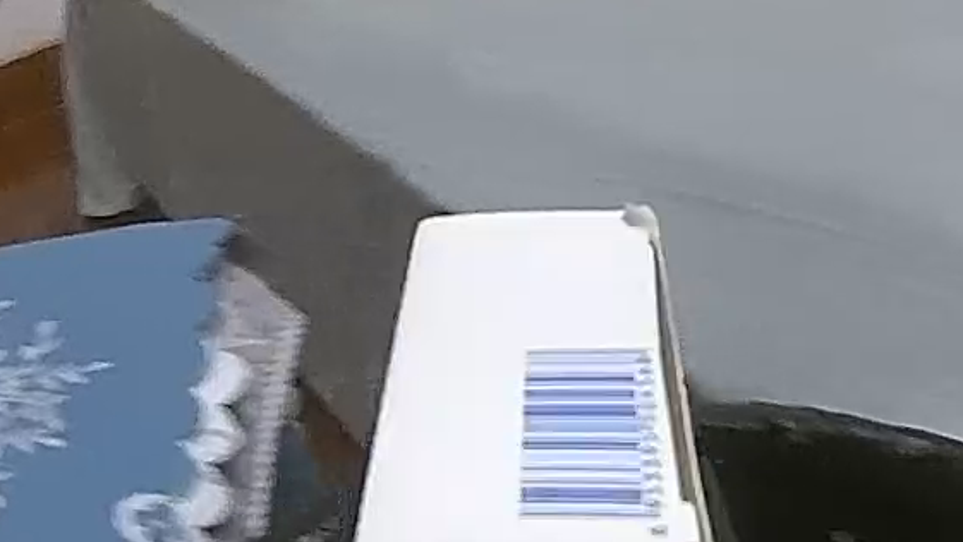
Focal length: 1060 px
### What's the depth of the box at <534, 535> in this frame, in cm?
9.5 centimetres

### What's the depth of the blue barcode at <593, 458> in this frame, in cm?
10.2 centimetres

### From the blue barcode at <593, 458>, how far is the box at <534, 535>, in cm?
1.1 centimetres

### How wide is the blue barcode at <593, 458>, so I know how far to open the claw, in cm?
1.3 centimetres

